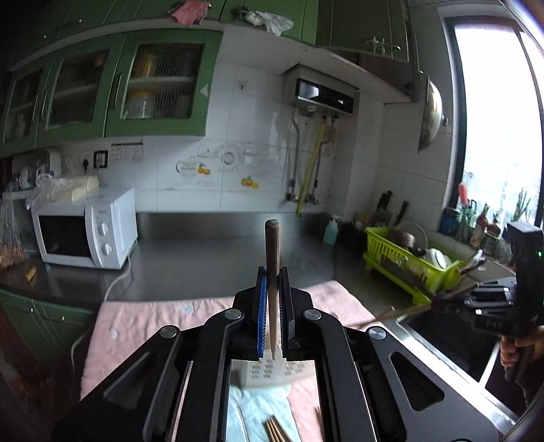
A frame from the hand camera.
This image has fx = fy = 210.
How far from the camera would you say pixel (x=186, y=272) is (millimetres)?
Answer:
687 millimetres
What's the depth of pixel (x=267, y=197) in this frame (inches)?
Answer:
44.5 inches
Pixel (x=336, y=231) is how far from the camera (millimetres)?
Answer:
1124 millimetres
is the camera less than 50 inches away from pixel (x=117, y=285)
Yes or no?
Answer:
yes
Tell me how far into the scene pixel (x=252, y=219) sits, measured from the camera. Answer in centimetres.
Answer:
111.3 centimetres
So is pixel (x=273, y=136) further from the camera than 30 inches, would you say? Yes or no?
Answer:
yes
